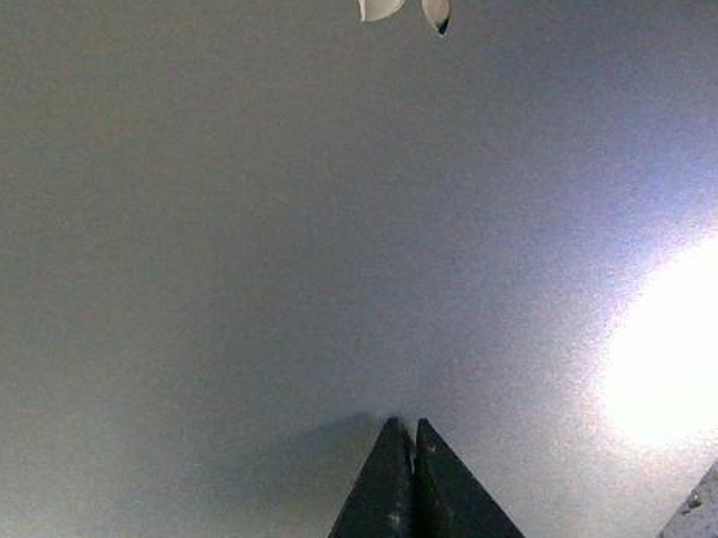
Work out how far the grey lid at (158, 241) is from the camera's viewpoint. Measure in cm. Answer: 9.8
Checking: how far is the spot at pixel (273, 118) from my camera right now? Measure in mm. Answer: 96
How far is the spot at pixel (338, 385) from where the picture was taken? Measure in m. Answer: 0.100
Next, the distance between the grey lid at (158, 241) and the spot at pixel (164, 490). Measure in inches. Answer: 1.7
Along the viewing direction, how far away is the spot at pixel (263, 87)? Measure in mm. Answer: 95
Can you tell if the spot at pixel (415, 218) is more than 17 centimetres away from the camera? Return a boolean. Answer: False
